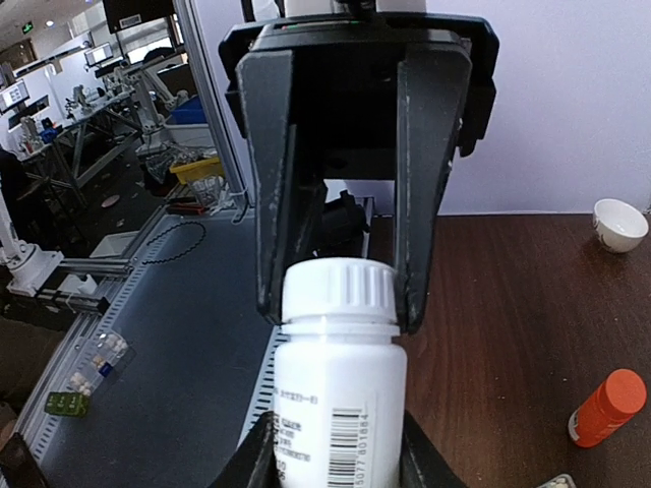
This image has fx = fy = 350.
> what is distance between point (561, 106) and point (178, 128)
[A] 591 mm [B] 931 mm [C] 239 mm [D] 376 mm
B
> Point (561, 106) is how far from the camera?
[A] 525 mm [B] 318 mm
A
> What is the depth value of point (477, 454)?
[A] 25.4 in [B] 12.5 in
B
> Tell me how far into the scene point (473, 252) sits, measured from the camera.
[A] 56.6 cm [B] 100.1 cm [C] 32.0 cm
A
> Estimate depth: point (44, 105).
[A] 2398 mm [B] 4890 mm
A
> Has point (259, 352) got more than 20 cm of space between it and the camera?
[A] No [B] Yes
B
